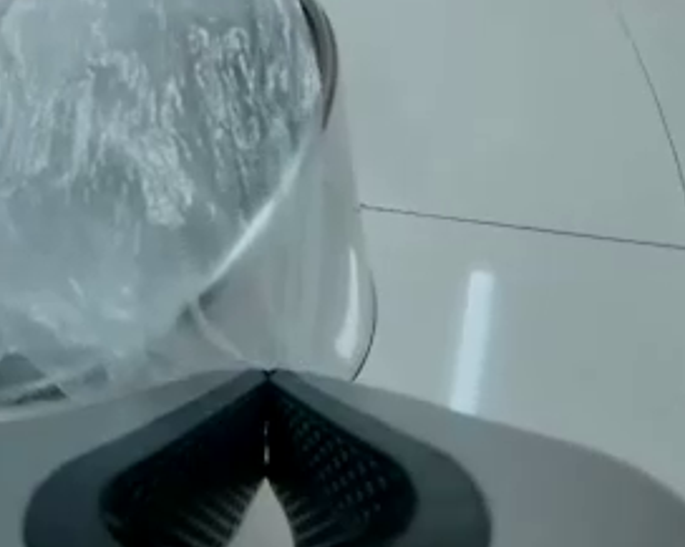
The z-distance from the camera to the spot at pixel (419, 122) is 46.8 centimetres.
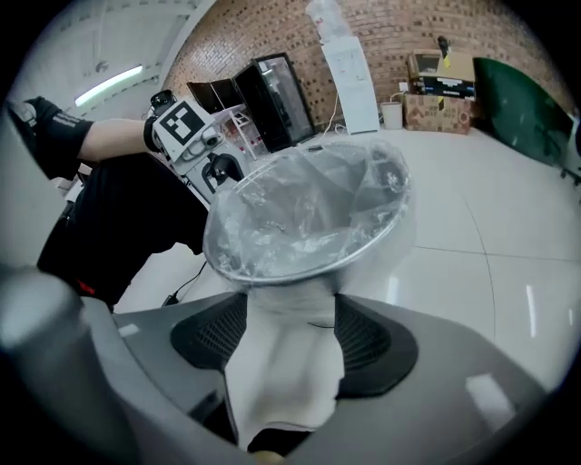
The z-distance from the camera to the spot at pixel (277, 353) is 27.0 centimetres.
